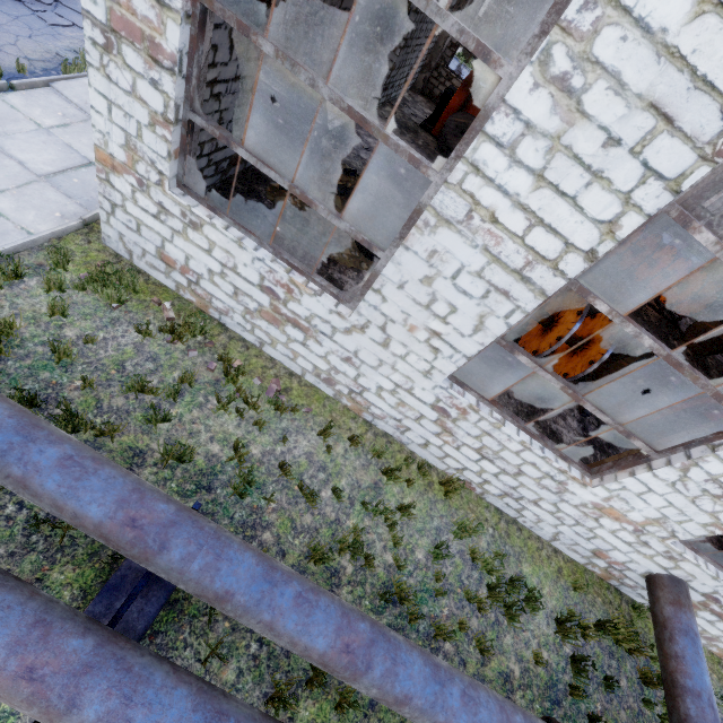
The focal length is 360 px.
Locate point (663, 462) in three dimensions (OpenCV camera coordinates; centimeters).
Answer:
(402, 134, 481)

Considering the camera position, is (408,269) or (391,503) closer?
(408,269)

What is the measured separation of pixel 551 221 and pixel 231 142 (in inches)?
141

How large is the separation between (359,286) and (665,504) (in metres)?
6.35

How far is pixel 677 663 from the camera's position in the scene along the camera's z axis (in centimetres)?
541

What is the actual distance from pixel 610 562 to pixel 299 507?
584 centimetres

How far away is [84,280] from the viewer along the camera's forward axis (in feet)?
17.8

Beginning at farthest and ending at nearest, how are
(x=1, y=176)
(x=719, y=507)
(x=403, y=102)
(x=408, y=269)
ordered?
1. (x=403, y=102)
2. (x=1, y=176)
3. (x=719, y=507)
4. (x=408, y=269)

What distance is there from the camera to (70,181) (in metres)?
6.28

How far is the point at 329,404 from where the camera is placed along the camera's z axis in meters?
6.29

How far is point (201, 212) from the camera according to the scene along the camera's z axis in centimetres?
481

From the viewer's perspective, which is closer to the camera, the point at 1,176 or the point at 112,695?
the point at 112,695

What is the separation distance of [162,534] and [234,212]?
5915mm

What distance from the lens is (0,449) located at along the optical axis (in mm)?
3027

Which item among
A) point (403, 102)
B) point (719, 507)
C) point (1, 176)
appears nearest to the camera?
point (719, 507)

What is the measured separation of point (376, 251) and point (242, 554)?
3566mm

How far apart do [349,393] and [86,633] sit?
4185mm

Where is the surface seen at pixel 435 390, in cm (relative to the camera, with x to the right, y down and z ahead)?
(110, 43, 537)

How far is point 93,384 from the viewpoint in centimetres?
463

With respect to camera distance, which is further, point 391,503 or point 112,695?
point 391,503

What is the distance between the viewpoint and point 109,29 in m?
3.70

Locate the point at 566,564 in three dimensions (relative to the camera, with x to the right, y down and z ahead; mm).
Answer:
(3882, 3839, 6844)

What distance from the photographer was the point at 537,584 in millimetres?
6301
